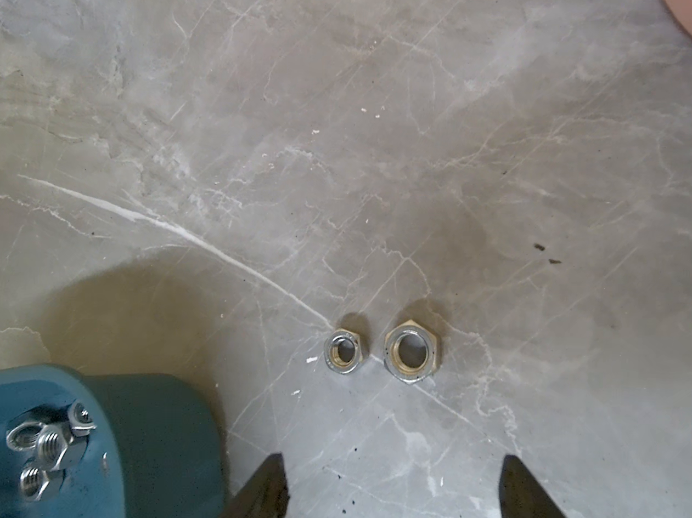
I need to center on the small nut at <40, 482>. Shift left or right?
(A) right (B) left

(B)

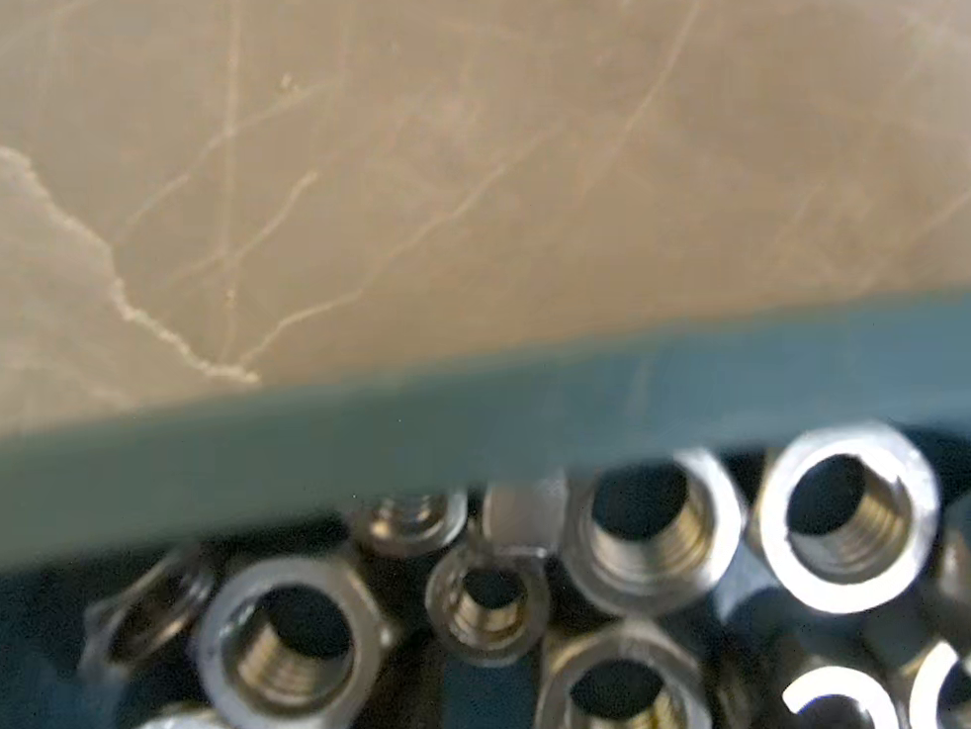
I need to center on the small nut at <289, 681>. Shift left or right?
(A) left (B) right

(A)

